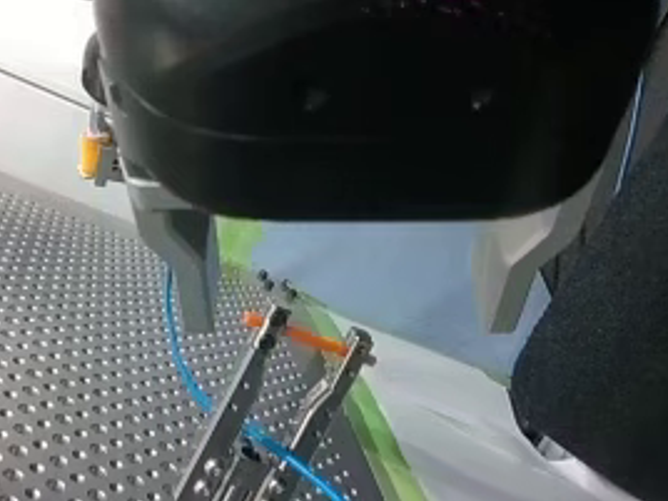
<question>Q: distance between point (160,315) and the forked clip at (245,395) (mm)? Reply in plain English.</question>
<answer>The distance of point (160,315) from the forked clip at (245,395) is about 430 mm.</answer>
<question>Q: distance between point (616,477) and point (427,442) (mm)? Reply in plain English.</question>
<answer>The distance of point (616,477) from point (427,442) is about 285 mm.</answer>
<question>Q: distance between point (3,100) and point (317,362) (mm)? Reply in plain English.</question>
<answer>The distance of point (3,100) from point (317,362) is about 755 mm.</answer>
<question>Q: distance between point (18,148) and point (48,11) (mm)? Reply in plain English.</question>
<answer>The distance of point (18,148) from point (48,11) is about 215 mm.</answer>
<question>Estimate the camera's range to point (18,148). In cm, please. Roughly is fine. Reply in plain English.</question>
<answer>Along the camera's viewing axis, point (18,148) is 117 cm out.</answer>
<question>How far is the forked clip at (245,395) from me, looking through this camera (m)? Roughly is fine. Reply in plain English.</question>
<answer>The distance from the camera to the forked clip at (245,395) is 0.20 m.</answer>
